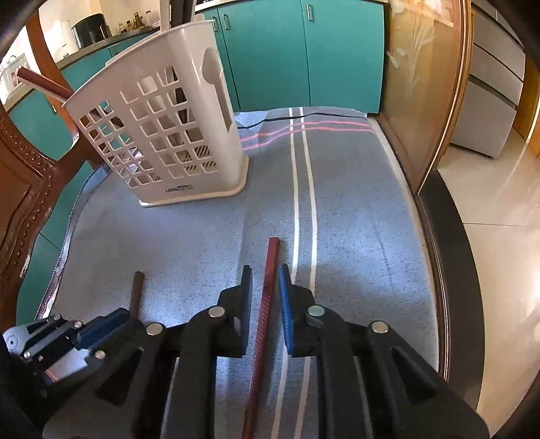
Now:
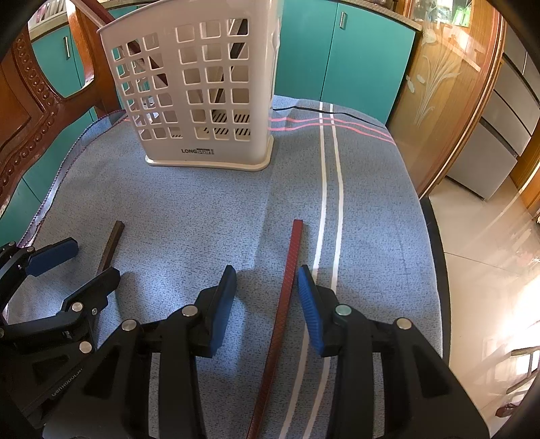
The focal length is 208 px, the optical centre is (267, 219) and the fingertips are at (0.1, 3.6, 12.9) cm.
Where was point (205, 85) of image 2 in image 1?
[162, 133]
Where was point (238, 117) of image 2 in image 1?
[200, 153]
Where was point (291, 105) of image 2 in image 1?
[261, 120]
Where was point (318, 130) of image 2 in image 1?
[289, 139]
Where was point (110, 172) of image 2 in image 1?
[111, 219]
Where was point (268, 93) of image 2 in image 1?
[221, 123]
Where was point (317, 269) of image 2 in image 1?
[294, 282]
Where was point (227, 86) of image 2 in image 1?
[181, 130]
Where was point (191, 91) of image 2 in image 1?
[154, 140]
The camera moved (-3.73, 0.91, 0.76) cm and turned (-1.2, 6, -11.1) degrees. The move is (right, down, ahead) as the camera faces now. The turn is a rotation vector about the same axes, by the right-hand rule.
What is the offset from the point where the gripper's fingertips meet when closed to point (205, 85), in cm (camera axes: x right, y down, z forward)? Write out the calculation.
Same point in image 1: (162, 133)
Lens distortion: too large to triangulate
Depth by eye: about 12.2 cm
Right of the camera: about -4.5 cm
Down from the camera: about -9.6 cm
From the fingertips = (right, down, depth) - fingertips = (-4.5, -9.6, 12.2) - (0.1, 3.6, 12.9) = (-4.6, -13.2, -0.7) cm
Between the fingers? no
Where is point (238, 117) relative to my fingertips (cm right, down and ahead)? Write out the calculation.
Same point in image 1: (200, 153)
Lens distortion: small
Without the rotation = (200, 153) rotated by (1.2, -6, 11.1) degrees = (190, 131)
Parallax in x = 190 - 238 = -48 px
Pixels from centre = 190 - 267 = -77 px
Depth = (focal length * move right - pixels from centre * move ahead) / parallax = (208 * (-3.73) - (-77) * 0.76) / (-48) = (-775.84 - (-58.52)) / (-48) = -717.32 / (-48) = 14.9 cm
Right of the camera: about -2.3 cm
Down from the camera: about -8.0 cm
From the fingertips = (right, down, depth) - fingertips = (-2.3, -8.0, 14.9) - (0.1, 3.6, 12.9) = (-2.4, -11.6, 2.0) cm
Between the fingers? no
